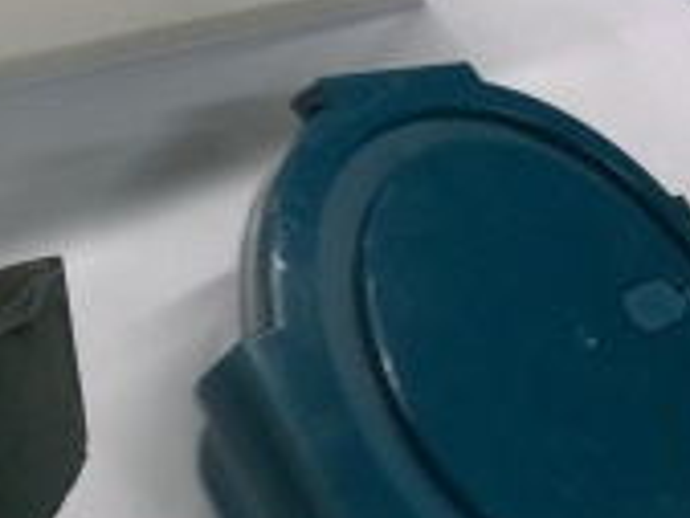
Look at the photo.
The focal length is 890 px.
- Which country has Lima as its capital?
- Peru
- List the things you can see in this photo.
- Round container with blue lid, dark grey object, pale flat-edged object, white surface
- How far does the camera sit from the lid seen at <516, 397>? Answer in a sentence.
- From the viewpoint of this photo, the lid seen at <516, 397> is 171 millimetres away.
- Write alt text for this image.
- A slightly blurry close-up of a round container with a teal-blue snap-on lid on a white surface.
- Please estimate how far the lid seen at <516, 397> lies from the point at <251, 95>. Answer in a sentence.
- A straight line from the lid seen at <516, 397> to the point at <251, 95> would be 152 millimetres long.
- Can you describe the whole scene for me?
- A round container with a dark teal-blue clip-on lid sits on a white surface, partly cut off by the edge of the photo. A dark grey object shows at the left edge, and something pale with a straight edge is at the top left. The picture is a little blurry, with soft shadows on the surface.
